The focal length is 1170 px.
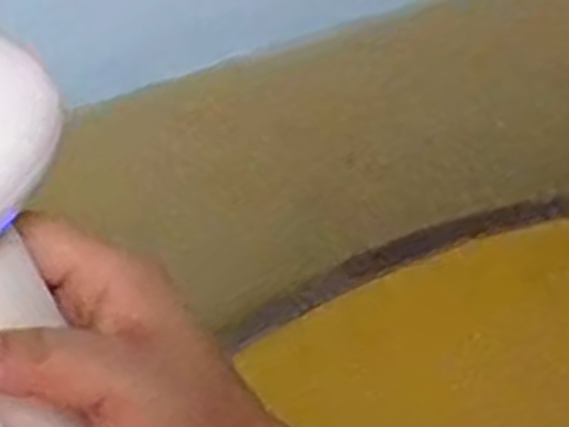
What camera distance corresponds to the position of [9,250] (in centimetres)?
37.2

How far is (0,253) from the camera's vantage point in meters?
0.37

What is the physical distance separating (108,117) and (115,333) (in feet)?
0.99

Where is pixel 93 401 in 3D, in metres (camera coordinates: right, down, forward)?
(-0.059, 0.058, 0.357)

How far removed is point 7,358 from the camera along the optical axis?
0.35 m

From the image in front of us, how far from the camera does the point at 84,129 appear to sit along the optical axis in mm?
658

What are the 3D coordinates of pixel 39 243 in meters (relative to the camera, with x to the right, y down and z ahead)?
(-0.082, 0.010, 0.387)

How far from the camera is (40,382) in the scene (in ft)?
1.16

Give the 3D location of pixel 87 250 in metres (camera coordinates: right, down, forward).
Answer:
(-0.065, 0.012, 0.385)

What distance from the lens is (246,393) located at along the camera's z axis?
0.39 m

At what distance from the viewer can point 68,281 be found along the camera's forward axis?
38.4 cm

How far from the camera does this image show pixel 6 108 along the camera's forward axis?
1.087 feet

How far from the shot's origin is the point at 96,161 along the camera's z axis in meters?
0.67
